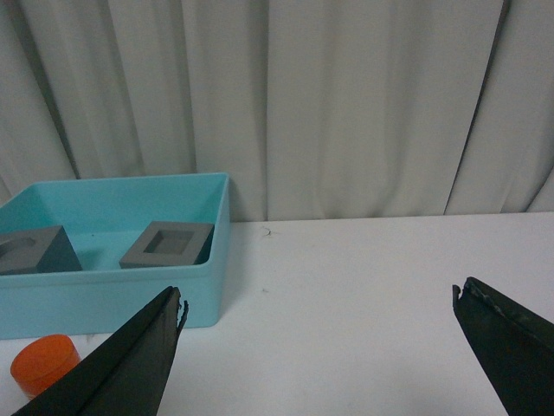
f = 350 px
In this wrist-cam shot, is the cylinder at 44,362 on the left or the right side of the fingers?
left
What distance is the box at 112,300 from the camera at? I need it in cm.
37.9 cm
pointing at the box at 112,300: required horizontal and vertical move
I need it in cm.
left 19.2 cm / down 20.4 cm
In gripper-forward terms, how far away is the cylinder at 44,362 from the tips? I need it in cm.
11.1 cm
The cylinder at 44,362: does the gripper go up or down in its camera picture to point straight at it?
down
